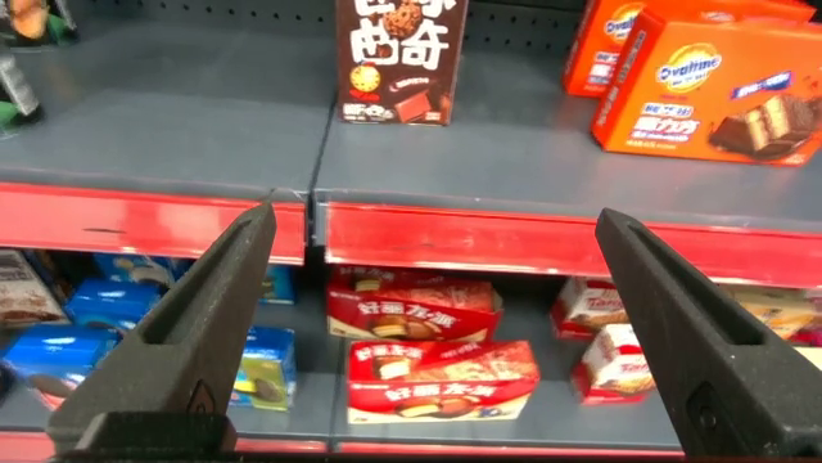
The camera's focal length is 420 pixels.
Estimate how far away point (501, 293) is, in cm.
67.7
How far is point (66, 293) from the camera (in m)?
0.562
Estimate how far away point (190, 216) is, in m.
0.243
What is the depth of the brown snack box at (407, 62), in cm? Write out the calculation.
True size ≈ 8.1 cm
Opposite edges: (338, 62), (457, 62)
Size in the image = 457 - 338 = 119 px
Distance = focal length × true size / size in the image = 420 × 8.1 / 119 = 28.6 cm
